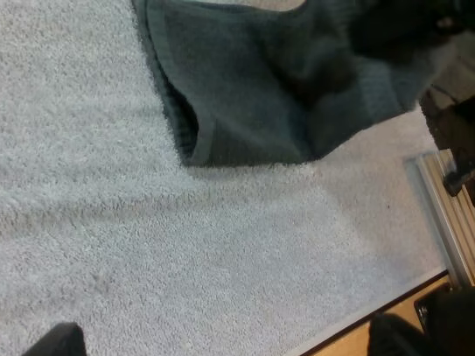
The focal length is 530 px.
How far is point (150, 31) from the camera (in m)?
0.396
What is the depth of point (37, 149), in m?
0.321
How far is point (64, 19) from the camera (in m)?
0.361
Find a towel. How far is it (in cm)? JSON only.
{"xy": [260, 87], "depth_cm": 44.4}
